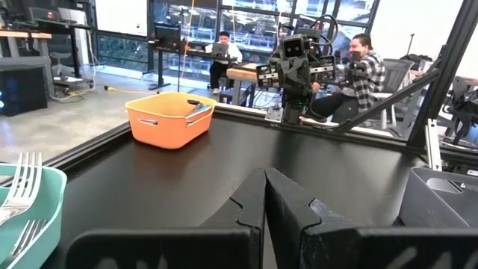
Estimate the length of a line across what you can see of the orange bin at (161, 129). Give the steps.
Real size: about 19.1 cm
Edges: (132, 129), (212, 111)
Size in the image = sqrt((212 - 132)^2 + (129 - 111)^2) = 82 px
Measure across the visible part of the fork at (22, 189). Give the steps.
Real size: about 6.6 cm
Edges: (12, 217), (35, 156)
Size in the image = sqrt((35 - 12)^2 + (217 - 156)^2) = 65 px
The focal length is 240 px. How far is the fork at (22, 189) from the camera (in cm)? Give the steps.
Depth = focal length * real size / size in the image = 240 * 6.6 / 65 = 24.4 cm
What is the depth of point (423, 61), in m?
3.27
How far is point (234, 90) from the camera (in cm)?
204.9
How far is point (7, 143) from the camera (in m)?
2.02
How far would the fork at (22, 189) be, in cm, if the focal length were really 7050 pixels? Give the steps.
Depth = focal length * real size / size in the image = 7050 * 6.6 / 65 = 715.8 cm
